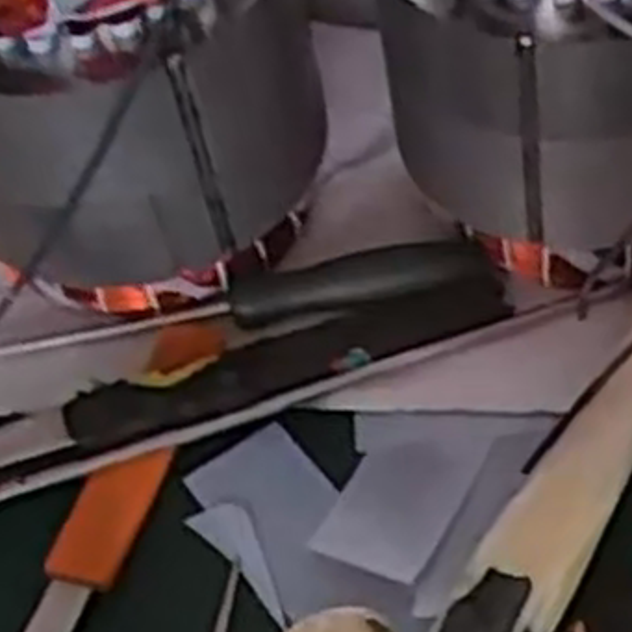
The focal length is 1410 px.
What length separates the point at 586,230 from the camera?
20.87 inches

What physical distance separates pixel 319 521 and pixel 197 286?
0.387ft

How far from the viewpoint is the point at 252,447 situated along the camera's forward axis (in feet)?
1.80

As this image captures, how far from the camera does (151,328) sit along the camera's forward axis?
1.924 feet

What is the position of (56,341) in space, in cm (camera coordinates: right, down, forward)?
(-10.5, 1.1, 59.0)

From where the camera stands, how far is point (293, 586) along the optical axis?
0.51 m

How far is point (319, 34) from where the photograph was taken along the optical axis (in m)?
0.71

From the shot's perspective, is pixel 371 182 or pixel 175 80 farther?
pixel 371 182

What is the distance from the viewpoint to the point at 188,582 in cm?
52.3

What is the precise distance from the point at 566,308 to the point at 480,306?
0.112 ft

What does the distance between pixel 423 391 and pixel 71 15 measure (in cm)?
19.0

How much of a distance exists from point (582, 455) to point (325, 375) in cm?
11.7

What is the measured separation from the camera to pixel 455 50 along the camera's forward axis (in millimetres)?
486

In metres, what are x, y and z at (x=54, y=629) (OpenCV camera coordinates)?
(-0.092, 0.111, 0.508)

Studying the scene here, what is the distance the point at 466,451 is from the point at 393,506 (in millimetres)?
36

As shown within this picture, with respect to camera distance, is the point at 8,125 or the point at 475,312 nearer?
the point at 8,125

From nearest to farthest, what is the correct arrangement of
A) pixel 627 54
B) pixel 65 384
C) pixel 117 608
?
pixel 627 54 → pixel 117 608 → pixel 65 384

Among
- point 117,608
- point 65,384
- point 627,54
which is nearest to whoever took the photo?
point 627,54

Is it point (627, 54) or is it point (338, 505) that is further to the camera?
point (338, 505)

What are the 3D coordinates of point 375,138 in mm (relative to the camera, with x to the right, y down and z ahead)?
(27, -80, 641)

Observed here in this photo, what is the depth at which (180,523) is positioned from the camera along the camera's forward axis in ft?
1.77

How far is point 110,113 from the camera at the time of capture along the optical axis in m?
0.49

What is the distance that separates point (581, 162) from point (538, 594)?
0.16 meters
